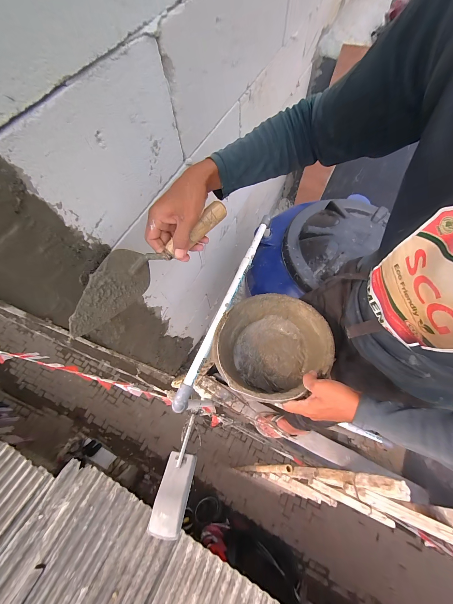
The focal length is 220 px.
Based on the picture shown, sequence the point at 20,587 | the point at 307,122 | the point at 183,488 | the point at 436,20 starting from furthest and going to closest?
the point at 20,587
the point at 183,488
the point at 307,122
the point at 436,20

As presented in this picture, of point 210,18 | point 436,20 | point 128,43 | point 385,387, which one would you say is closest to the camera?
point 436,20

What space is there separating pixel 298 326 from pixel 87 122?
0.54m

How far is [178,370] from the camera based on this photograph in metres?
1.11

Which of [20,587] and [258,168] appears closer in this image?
[258,168]

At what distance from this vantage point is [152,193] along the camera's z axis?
1.461 ft

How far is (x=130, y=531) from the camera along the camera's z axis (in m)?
1.58

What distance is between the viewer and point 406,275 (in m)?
0.27

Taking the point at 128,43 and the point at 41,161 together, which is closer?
the point at 41,161

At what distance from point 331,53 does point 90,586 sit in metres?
3.33

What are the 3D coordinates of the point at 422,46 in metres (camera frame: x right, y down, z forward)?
(0.164, -0.214, 0.187)

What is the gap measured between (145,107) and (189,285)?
546 millimetres

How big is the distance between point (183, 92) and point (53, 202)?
31.7 centimetres

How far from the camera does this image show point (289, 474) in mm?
1574

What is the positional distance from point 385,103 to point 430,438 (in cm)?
42.3

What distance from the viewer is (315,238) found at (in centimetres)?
70.4

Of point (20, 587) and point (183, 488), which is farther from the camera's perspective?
point (20, 587)

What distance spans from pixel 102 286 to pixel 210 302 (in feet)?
2.83

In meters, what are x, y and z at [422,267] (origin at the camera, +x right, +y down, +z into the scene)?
(0.214, -0.037, 0.244)

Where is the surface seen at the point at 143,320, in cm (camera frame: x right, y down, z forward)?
(-22.7, 5.1, 61.1)

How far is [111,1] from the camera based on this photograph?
0.852 ft

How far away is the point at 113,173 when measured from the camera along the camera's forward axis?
0.35m

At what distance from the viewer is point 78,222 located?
33.3 centimetres
